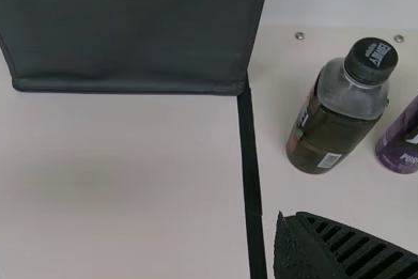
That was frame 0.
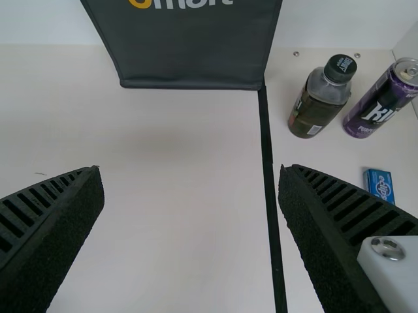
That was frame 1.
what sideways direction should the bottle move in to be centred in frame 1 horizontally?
left
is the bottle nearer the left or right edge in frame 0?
right
